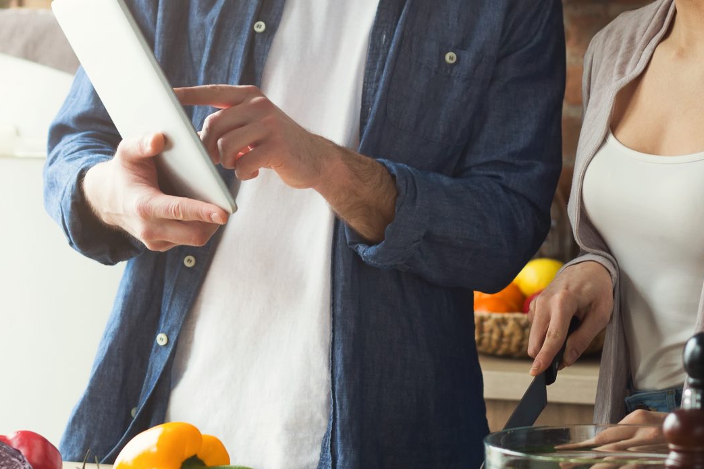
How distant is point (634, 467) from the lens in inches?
54.1

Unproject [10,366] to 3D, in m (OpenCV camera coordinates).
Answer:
(-0.60, 0.23, 2.86)

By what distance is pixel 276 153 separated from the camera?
1644 millimetres

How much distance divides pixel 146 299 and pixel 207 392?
0.43ft

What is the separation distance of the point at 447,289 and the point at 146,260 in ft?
1.16

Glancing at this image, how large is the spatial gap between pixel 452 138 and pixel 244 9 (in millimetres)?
296

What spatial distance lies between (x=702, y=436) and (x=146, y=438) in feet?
1.81

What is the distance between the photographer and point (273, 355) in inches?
73.2

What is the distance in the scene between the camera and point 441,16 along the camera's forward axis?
6.16 feet

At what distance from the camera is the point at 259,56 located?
1914 millimetres

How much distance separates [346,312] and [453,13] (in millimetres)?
374

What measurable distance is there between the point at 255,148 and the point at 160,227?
0.42ft

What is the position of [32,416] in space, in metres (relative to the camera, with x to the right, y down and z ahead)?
(-0.56, 0.32, 2.85)

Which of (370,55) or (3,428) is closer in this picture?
(370,55)

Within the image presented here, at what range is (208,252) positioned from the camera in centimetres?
187

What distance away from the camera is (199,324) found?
1.87m

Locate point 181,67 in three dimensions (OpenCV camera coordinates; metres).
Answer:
(-0.21, -0.20, 1.95)

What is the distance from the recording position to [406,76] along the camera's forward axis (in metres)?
1.86

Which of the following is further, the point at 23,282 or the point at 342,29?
the point at 23,282

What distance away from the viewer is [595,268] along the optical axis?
5.80 feet

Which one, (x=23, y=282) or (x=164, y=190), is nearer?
(x=164, y=190)
